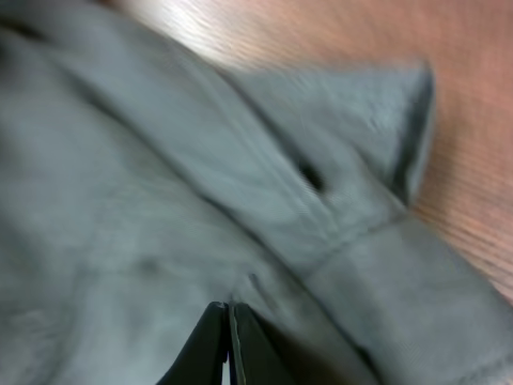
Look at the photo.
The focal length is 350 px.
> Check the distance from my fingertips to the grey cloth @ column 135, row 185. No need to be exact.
8 centimetres
